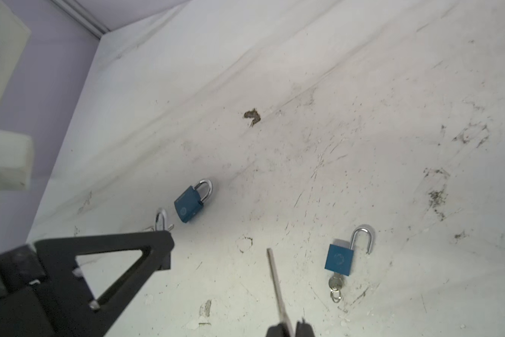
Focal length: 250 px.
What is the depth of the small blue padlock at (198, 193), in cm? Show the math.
True span ≈ 6.1 cm
Endpoints: (178, 214), (211, 182)
Span in pixels = √((211 - 178)² + (214 - 182)²) = 46 px
Distance from the camera = focal length · true span / span in pixels = 250 · 6.1 / 46 = 33.2 cm
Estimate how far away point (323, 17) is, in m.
0.363
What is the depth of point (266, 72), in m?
0.380
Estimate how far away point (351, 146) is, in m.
0.292
